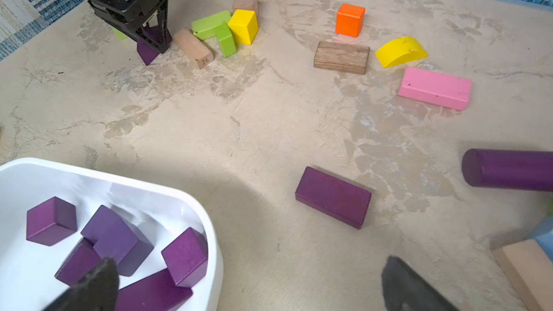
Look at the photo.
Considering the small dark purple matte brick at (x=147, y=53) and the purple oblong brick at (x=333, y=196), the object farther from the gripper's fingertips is the small dark purple matte brick.
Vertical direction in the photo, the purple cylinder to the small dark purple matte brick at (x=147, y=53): up.
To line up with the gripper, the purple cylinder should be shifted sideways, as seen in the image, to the left.
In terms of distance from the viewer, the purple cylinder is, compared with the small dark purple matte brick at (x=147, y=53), closer.
